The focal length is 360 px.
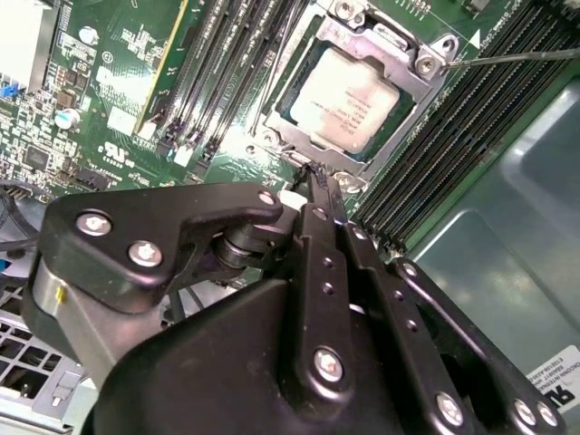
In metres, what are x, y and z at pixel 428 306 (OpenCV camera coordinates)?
(0.043, 0.028, 0.110)

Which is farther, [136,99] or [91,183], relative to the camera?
[91,183]

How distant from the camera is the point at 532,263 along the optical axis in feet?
0.508

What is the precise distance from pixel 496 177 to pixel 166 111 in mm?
180

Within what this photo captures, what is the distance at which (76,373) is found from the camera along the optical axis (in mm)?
216

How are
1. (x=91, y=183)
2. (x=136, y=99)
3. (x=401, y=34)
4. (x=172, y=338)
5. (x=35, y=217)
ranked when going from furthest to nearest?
(x=35, y=217) > (x=91, y=183) > (x=136, y=99) > (x=401, y=34) > (x=172, y=338)

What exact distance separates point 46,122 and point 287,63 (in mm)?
135

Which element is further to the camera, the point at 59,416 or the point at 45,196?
the point at 45,196

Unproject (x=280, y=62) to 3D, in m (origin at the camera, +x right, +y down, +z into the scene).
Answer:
(-0.004, -0.074, 0.174)

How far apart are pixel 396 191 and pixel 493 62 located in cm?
7.9

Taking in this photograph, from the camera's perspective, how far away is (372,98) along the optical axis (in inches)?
6.95

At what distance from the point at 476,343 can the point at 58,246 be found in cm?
10.5

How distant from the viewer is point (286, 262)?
0.105 metres

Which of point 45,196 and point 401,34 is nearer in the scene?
point 401,34

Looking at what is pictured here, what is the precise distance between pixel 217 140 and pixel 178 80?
0.035 metres

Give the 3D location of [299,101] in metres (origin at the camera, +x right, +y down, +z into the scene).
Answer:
(0.005, -0.056, 0.178)

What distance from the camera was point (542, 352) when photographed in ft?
0.438

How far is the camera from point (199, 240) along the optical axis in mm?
99

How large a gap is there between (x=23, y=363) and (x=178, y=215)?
194 mm

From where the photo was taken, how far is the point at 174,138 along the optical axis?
0.184m

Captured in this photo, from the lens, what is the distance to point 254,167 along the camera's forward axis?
0.206m

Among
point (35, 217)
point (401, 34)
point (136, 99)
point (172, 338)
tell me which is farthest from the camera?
point (35, 217)

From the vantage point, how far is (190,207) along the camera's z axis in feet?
0.309
